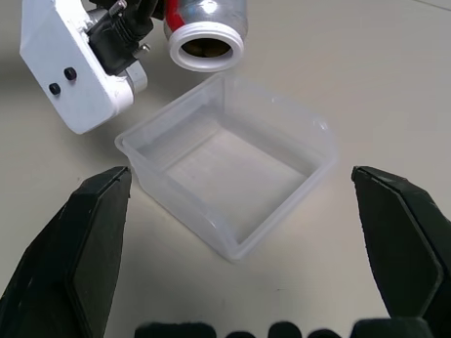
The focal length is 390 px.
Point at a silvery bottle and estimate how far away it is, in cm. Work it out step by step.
Pixel: (208, 3)
Edges: (165, 6), (246, 13)
Apparent size = √((246 - 165)² + (13 - 6)²) = 81 px
Physical size ≈ 5.1 cm
Distance from the camera = focal length × physical size / apparent size = 390 × 5.1 / 81 = 24.6 cm
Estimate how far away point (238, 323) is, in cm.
20.8
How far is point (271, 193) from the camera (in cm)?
27.1
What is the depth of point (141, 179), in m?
0.275
